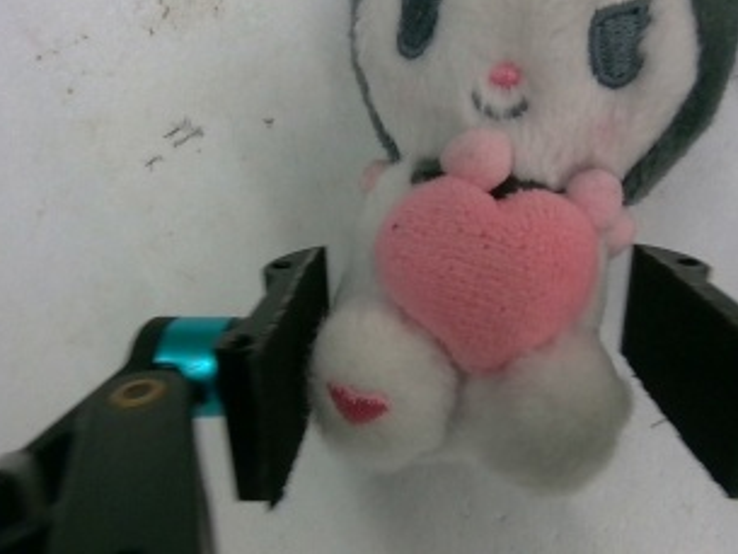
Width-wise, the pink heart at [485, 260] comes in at 2.6 centimeters.
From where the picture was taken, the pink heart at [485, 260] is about 6.5 centimeters away.
